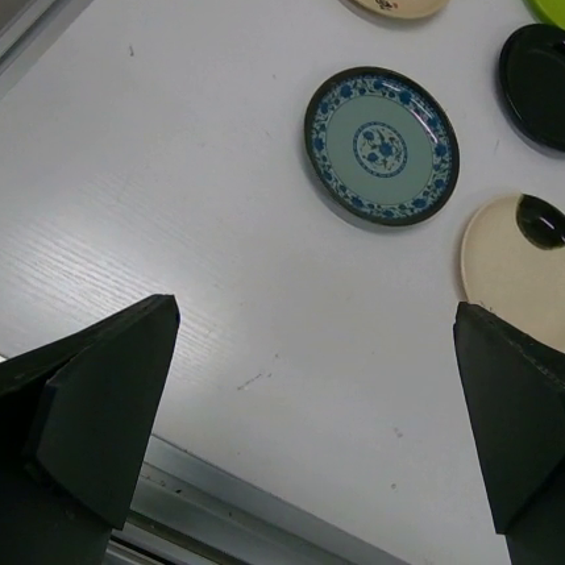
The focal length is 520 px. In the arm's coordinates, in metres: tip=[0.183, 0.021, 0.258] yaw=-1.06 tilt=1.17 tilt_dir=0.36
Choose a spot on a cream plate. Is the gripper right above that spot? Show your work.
Cream plate: at (527, 271)
Going straight down, the gripper lands at: (205, 359)
Error right in the image: about 0.295 m
Error up in the image: about 0.091 m
Image right, in the arm's axes = (cos(yaw), sin(yaw)) = (cos(-1.06), sin(-1.06)) = (0.489, -0.872)
Image up, in the arm's axes = (-sin(yaw), cos(yaw)) = (0.872, 0.489)
Move = error right * image right + error up * image up = 0.295 * (0.489, -0.872) + 0.091 * (0.872, 0.489) = (0.224, -0.213) m
Target = tip + move = (0.183, 0.021) + (0.224, -0.213) = (0.407, -0.192) m
Distance to move = sqrt(0.224^2 + (-0.213)^2) = 0.309 m
Lined up (within 0.02 m)? 0.309 >= 0.02, so no
